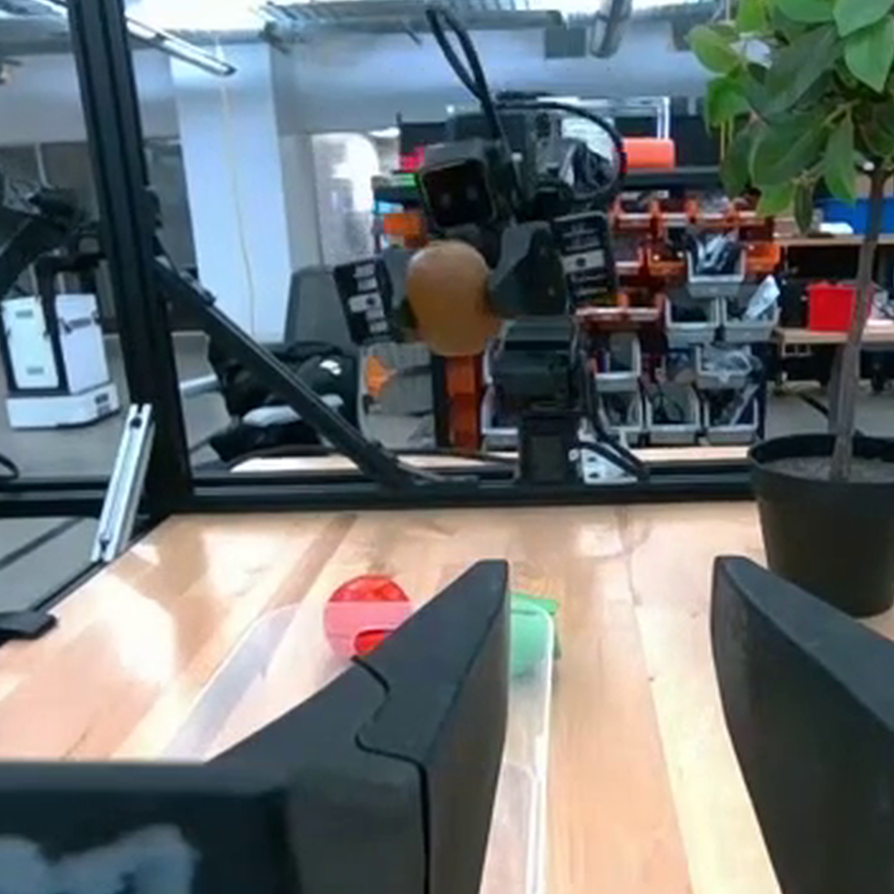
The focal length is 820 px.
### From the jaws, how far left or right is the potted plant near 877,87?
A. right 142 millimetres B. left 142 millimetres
A. right 142 millimetres

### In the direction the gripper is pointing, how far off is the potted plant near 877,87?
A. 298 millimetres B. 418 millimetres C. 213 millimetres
A. 298 millimetres

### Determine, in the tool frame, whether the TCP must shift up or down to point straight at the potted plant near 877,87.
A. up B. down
A. up

